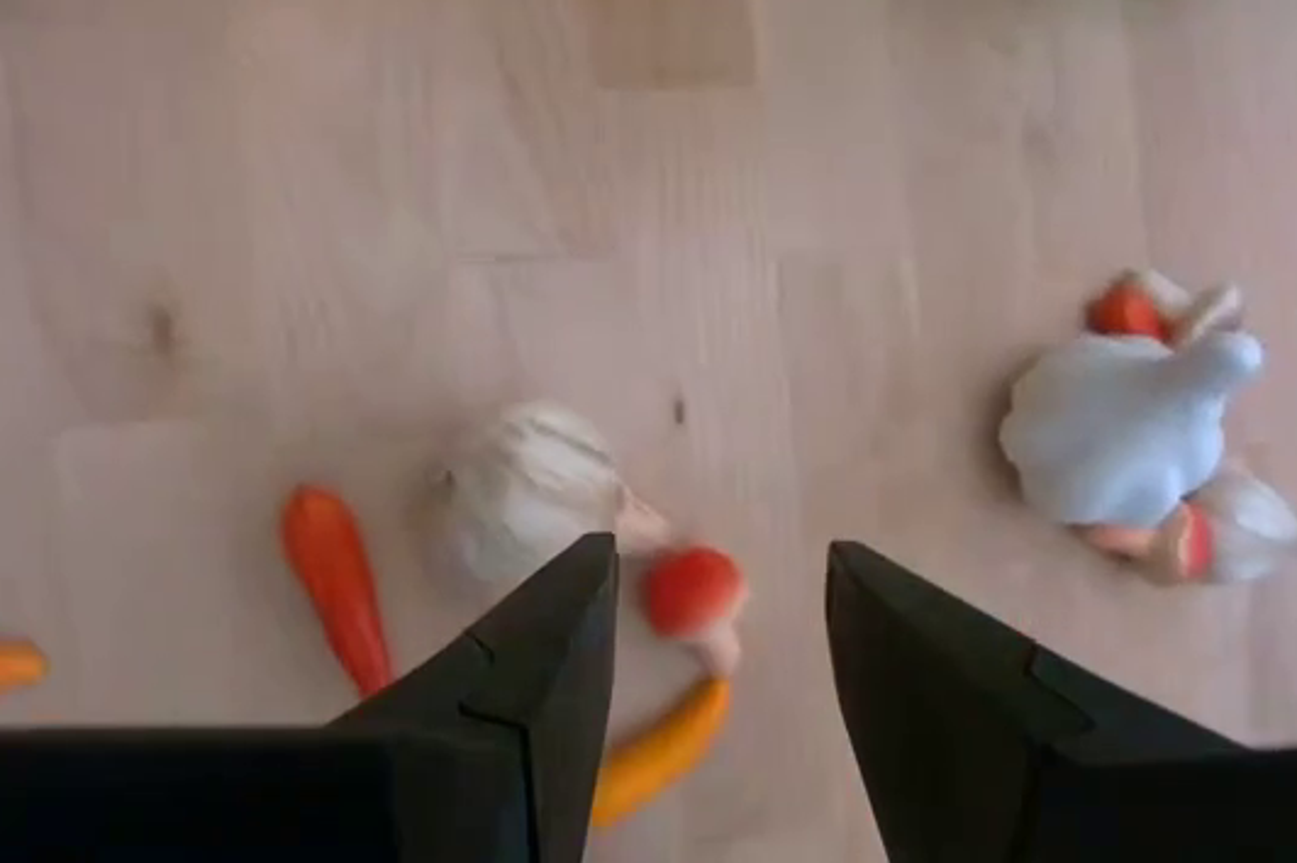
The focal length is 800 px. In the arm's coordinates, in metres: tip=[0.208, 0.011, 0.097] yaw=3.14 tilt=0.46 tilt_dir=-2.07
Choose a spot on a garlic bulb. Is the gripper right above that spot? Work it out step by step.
Garlic bulb: pixel (522, 486)
Where the gripper would land: (600, 518)
Error right in the image ~ -0.024 m
Error up in the image ~ 0.010 m
Image right, in the arm's axes = (cos(yaw), sin(yaw)) = (cos(3.14), sin(3.14)) = (-1.000, 0.002)
Image up, in the arm's axes = (-sin(yaw), cos(yaw)) = (-0.002, -1.000)
Move = error right * image right + error up * image up = -0.024 * (-1.000, 0.002) + 0.010 * (-0.002, -1.000) = (0.024, -0.010) m
Target = tip + move = (0.208, 0.011) + (0.024, -0.010) = (0.232, 0.001) m
Length of the move = sqrt(0.024**2 + (-0.010)**2) = 0.026 m
Lined up (within 0.02 m)? 0.026 >= 0.02, so no
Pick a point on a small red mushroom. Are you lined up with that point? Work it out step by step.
Small red mushroom: pixel (700, 593)
Where the gripper would land: (600, 518)
Error right in the image ~ 0.023 m
Error up in the image ~ -0.018 m
Image right, in the arm's axes = (cos(yaw), sin(yaw)) = (cos(3.14), sin(3.14)) = (-1.000, 0.002)
Image up, in the arm's axes = (-sin(yaw), cos(yaw)) = (-0.002, -1.000)
Move = error right * image right + error up * image up = 0.023 * (-1.000, 0.002) + (-0.018) * (-0.002, -1.000) = (-0.023, 0.018) m
Target = tip + move = (0.208, 0.011) + (-0.023, 0.018) = (0.185, 0.029) m
Length of the move = sqrt((-0.023)**2 + 0.018**2) = 0.029 m
Lined up (within 0.02 m)? 0.029 >= 0.02, so no
